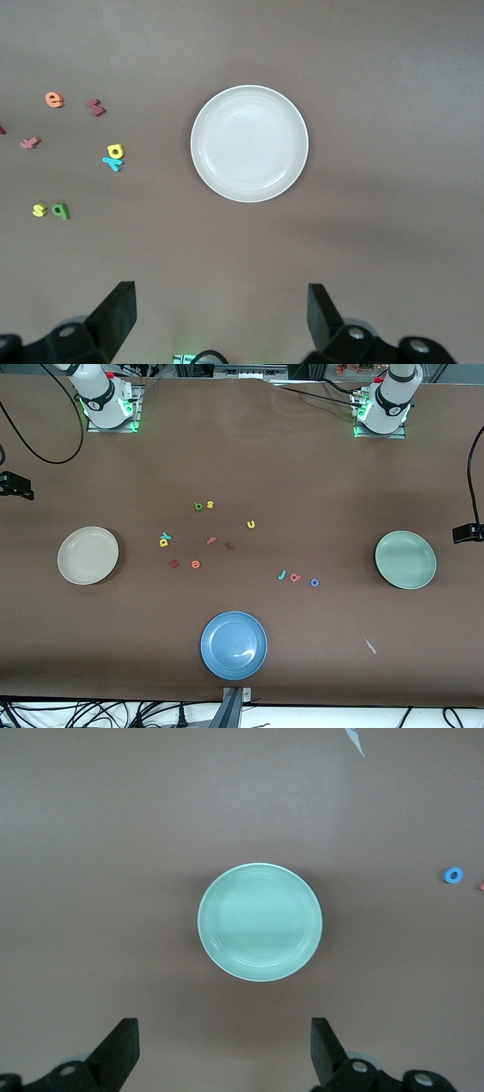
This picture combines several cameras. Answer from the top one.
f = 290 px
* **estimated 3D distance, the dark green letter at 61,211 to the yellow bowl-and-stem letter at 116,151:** 17 centimetres
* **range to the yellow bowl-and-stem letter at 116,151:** 53 centimetres
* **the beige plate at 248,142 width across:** 20 centimetres
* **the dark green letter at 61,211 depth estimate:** 56 centimetres
